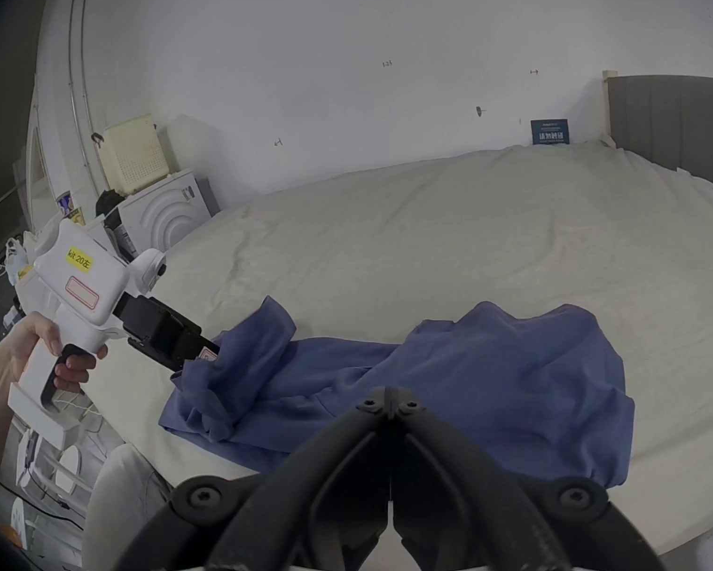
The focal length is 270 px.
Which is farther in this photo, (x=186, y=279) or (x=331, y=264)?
(x=186, y=279)

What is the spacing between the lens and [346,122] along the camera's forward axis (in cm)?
106.9

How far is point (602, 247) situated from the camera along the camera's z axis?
25.3cm

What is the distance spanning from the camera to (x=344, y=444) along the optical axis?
0.237 ft

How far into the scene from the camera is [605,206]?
31.8cm

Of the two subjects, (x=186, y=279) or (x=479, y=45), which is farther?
(x=479, y=45)

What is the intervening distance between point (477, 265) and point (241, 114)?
147.1 cm

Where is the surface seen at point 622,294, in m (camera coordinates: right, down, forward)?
(0.284, 0.015, 0.189)

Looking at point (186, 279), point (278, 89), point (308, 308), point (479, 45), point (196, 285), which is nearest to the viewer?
point (308, 308)

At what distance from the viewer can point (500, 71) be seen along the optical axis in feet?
2.383

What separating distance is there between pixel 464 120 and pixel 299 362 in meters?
1.115

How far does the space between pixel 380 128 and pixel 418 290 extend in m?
1.002

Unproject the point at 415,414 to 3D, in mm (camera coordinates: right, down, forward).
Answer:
(19, 45, 84)

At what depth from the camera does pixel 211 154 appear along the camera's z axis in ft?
4.549

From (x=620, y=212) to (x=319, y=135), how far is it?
47.91 inches

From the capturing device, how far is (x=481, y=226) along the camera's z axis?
398mm

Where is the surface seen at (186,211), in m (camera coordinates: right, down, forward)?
(-0.997, -0.409, 1.327)

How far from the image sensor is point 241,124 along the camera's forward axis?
1214 mm

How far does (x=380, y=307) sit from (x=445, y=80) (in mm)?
1048

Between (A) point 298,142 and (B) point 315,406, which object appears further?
(A) point 298,142

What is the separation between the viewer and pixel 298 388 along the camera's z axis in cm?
24.5

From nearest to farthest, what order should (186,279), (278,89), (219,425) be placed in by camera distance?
(219,425) < (186,279) < (278,89)

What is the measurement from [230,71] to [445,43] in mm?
1103
